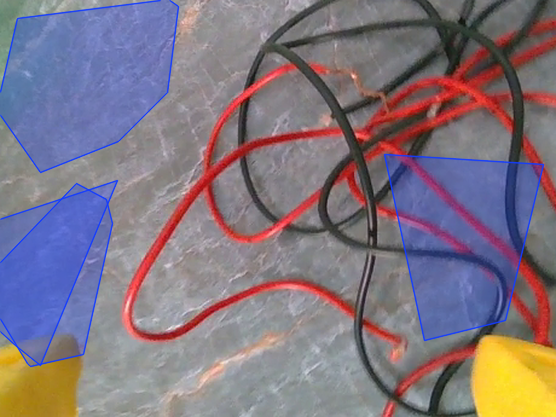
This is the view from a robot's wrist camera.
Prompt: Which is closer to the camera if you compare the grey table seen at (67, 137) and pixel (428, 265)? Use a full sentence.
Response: Between the grey table seen at (67, 137) and pixel (428, 265), the one that comes first in depth is pixel (428, 265).

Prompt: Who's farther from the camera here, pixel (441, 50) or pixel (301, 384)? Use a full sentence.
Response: Seen from the camera, of pixel (441, 50) and pixel (301, 384) the further one is pixel (301, 384).

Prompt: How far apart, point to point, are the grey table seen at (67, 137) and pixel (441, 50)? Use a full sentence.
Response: distance from the grey table seen at (67, 137) to pixel (441, 50) is roughly 23 centimeters

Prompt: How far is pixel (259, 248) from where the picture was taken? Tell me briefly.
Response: The range from the camera to pixel (259, 248) is 22 centimeters.

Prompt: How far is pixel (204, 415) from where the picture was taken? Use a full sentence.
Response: The estimated depth of pixel (204, 415) from the camera is 23 centimeters.

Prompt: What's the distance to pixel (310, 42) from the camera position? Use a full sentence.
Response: Seen from the camera, pixel (310, 42) lies at a depth of 21 centimeters.

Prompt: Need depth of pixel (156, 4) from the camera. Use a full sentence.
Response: In this image, the depth of pixel (156, 4) is roughly 26 centimeters.

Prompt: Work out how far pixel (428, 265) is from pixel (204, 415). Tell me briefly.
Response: The 3D distance between pixel (428, 265) and pixel (204, 415) comes to 13 centimeters.

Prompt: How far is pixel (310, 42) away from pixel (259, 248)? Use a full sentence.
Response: The actual distance between pixel (310, 42) and pixel (259, 248) is close to 10 centimeters.

